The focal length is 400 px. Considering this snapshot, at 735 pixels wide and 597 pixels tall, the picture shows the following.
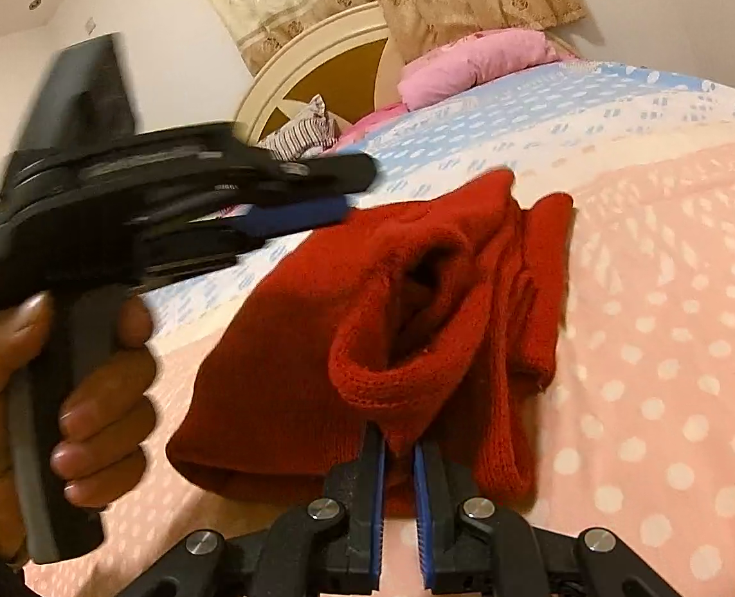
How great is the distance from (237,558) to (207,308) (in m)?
0.52

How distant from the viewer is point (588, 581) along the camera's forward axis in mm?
49

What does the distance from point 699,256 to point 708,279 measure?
22mm

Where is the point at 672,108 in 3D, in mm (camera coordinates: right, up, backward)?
(344, 231, -318)

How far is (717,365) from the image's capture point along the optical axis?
103 millimetres

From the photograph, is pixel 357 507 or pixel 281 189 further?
pixel 281 189

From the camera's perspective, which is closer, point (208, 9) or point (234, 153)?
point (234, 153)

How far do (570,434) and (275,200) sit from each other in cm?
13.4

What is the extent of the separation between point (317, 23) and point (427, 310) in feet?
6.20

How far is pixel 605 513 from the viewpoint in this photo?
0.09 m

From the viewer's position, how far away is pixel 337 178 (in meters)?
0.14

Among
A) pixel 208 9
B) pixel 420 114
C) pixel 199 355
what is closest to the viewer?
pixel 199 355

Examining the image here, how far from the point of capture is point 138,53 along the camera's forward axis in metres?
1.69

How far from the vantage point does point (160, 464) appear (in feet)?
0.83

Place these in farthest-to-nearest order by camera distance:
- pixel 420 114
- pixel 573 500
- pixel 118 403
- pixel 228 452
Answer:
pixel 420 114 > pixel 228 452 > pixel 118 403 > pixel 573 500

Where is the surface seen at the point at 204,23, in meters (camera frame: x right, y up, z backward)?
(-0.862, 1.436, -1.569)

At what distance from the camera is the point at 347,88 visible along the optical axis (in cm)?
163.7

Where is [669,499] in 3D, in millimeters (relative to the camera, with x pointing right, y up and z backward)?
(89, -58, -81)

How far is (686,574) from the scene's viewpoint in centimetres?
6.0

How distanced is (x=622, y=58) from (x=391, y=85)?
1078mm

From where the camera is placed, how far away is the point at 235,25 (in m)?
1.54

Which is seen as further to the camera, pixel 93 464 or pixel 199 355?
pixel 199 355

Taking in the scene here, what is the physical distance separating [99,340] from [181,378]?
298mm
